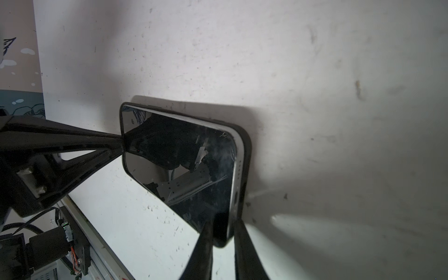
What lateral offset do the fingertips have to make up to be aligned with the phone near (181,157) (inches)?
That's 1.1 in to the left.
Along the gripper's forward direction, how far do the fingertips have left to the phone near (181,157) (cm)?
3.1 cm.
